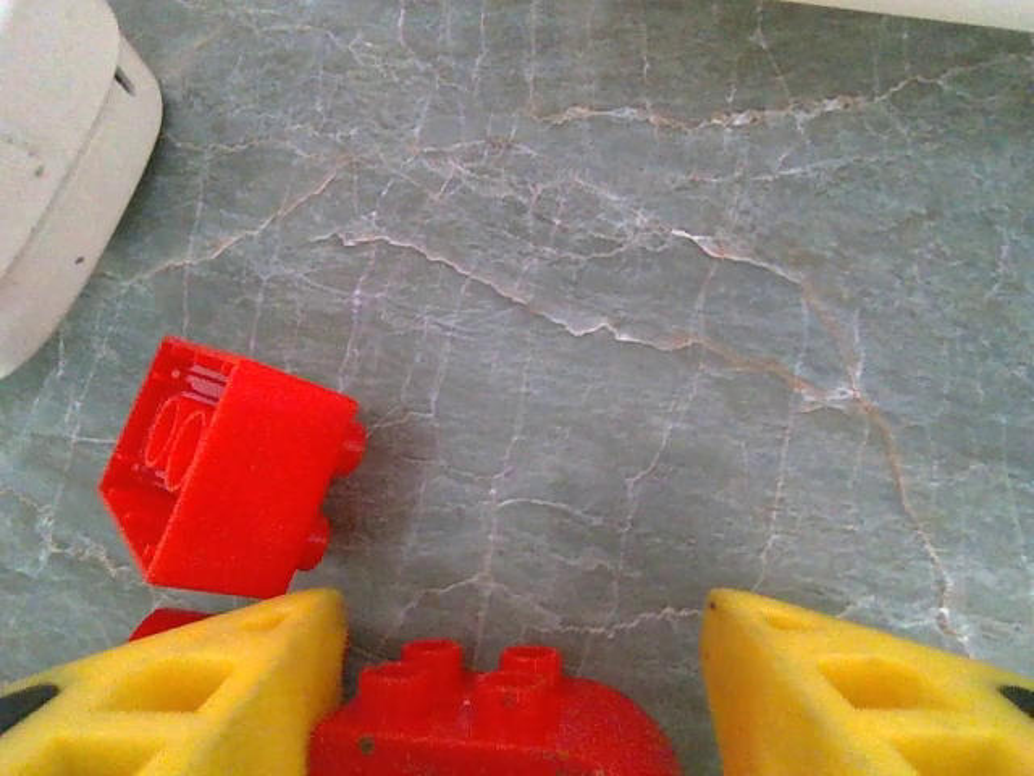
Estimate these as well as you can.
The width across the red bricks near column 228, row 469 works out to three centimetres.
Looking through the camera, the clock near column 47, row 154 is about eleven centimetres away.
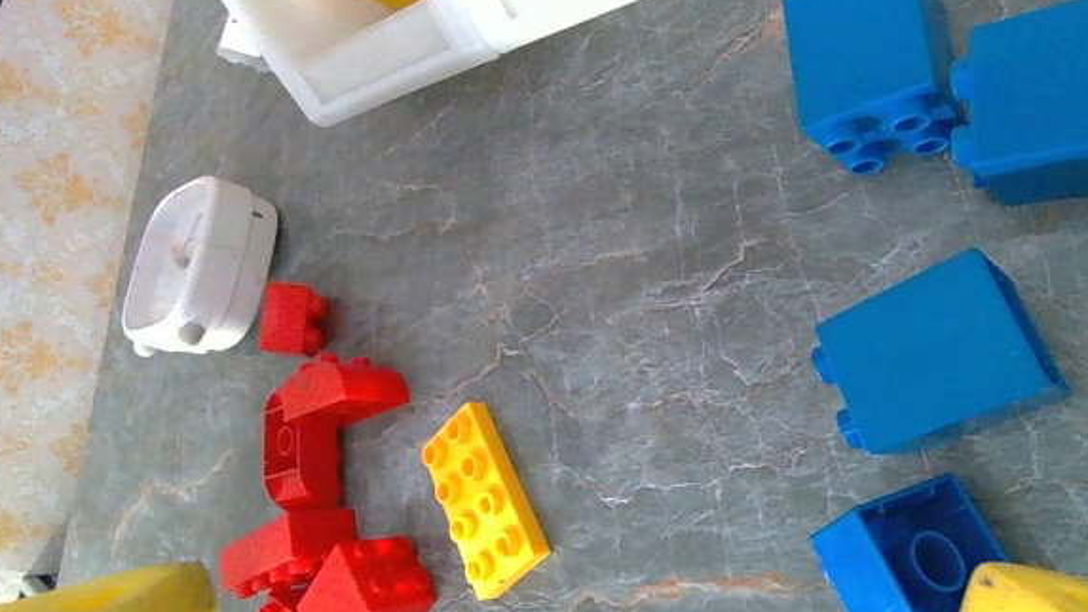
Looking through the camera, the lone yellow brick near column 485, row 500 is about twenty-six centimetres away.
